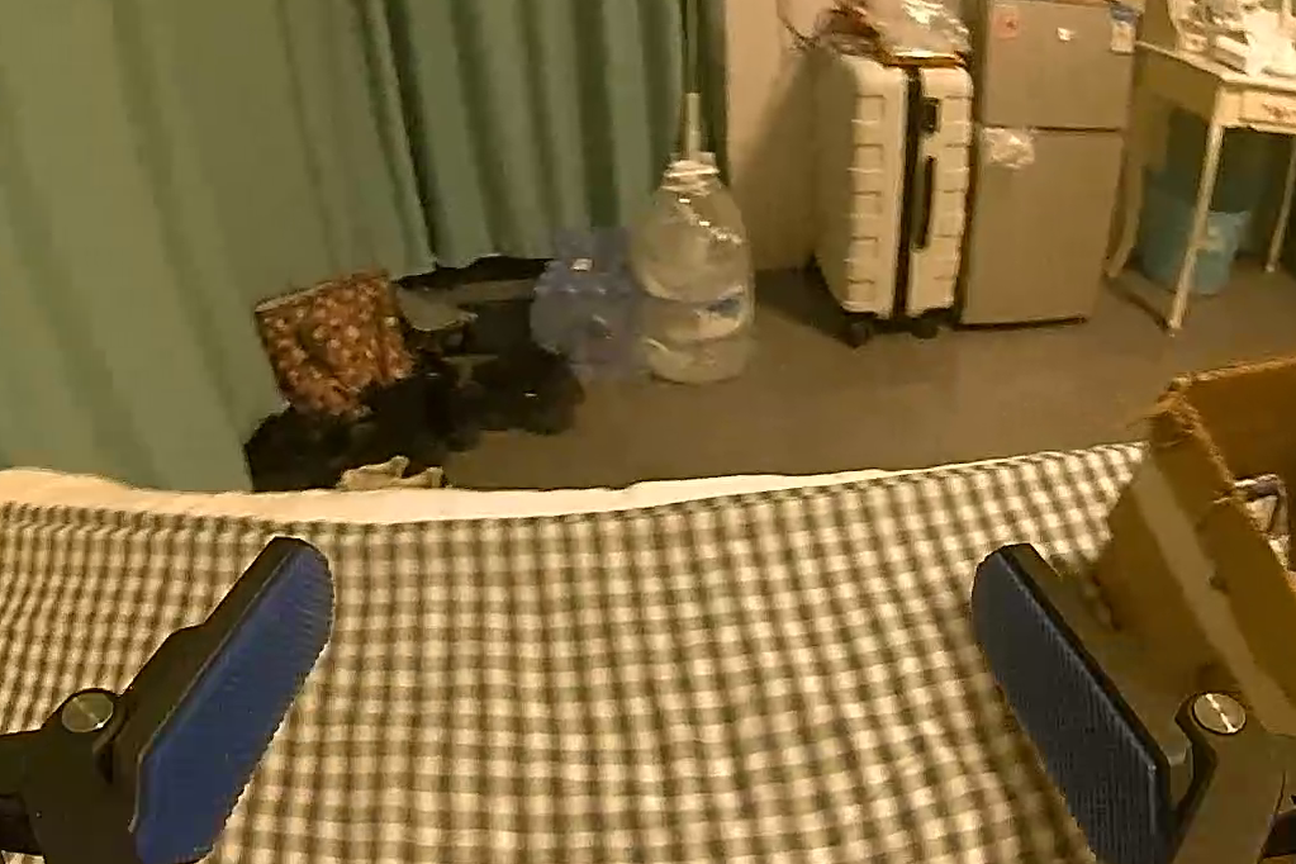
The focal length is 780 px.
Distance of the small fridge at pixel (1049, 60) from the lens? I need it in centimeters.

Somewhere near 143.5cm.

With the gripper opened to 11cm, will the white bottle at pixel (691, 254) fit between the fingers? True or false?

false

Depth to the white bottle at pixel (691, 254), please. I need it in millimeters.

Depth: 1513mm.

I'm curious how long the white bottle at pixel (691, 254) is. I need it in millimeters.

Looks like 465mm.

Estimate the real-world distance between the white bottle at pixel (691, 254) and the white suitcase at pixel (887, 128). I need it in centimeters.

I get 48.0cm.

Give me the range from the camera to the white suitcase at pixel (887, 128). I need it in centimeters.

About 150.2cm.

